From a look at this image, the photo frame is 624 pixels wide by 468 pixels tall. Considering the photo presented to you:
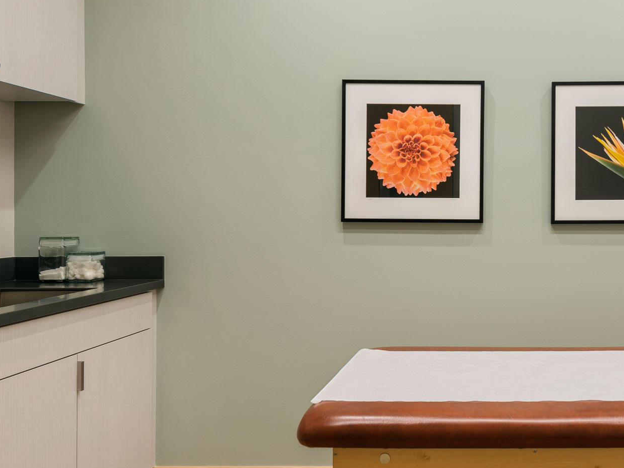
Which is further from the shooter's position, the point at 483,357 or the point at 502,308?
the point at 502,308

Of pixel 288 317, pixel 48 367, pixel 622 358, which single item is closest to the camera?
pixel 622 358

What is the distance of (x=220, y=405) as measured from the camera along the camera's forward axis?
3123 millimetres

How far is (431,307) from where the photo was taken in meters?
2.90

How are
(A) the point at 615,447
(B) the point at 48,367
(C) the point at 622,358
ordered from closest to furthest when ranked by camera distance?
(A) the point at 615,447
(C) the point at 622,358
(B) the point at 48,367

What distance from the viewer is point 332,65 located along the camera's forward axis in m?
3.00

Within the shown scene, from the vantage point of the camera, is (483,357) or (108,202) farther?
(108,202)

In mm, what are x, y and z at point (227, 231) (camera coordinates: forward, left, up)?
(3116, 321, 11)

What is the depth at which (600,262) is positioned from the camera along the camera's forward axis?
8.94ft

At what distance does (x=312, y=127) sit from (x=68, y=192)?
107cm

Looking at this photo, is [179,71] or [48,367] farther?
[179,71]

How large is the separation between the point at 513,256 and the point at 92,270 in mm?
1714

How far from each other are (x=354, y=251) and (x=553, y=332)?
914 mm

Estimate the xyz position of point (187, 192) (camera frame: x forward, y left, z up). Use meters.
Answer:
(3.16, 0.49, 0.17)

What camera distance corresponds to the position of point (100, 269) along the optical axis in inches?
123

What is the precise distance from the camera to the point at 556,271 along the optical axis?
9.10 ft

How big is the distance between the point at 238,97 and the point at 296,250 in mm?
693

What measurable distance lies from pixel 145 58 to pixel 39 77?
1.40 feet

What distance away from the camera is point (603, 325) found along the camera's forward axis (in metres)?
2.72

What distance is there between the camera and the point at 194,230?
315 cm

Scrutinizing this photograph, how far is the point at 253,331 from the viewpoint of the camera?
309 centimetres

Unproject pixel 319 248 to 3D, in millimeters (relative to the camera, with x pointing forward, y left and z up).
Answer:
(3019, -54, -63)

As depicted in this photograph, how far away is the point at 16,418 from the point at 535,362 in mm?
1544
